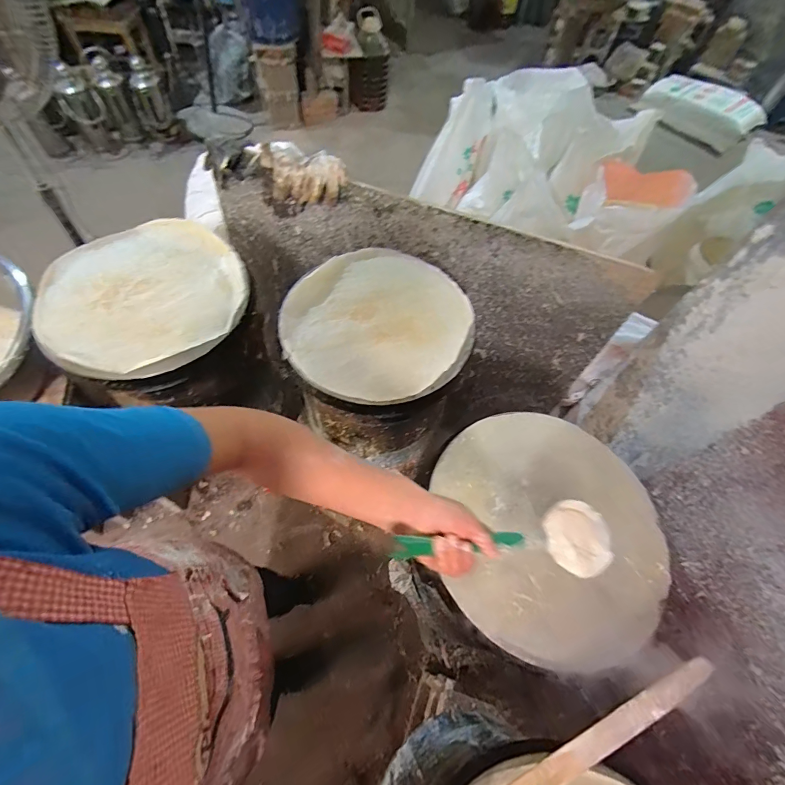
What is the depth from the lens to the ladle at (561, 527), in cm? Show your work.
Edges: (393, 537), (613, 557)
Actual span across the view ~ 26.0 cm
Apparent span = sqrt((613 - 393)**2 + (557 - 537)**2) = 221 px
Focal length ~ 390 px
Depth = focal length * actual span / apparent span = 390 * 26.0 / 221 = 45.9 cm
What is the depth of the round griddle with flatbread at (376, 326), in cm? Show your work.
Edges: (278, 326), (474, 326)
Actual span across the view ~ 39.2 cm
Apparent span = 474 - 278 = 196 px
Depth = focal length * actual span / apparent span = 390 * 39.2 / 196 = 78.0 cm
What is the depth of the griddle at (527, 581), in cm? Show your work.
Edges: (549, 415), (550, 671)
Actual span across the view ~ 39.9 cm
Apparent span = sqrt((550 - 549)**2 + (671 - 415)**2) = 256 px
Depth = focal length * actual span / apparent span = 390 * 39.9 / 256 = 60.8 cm
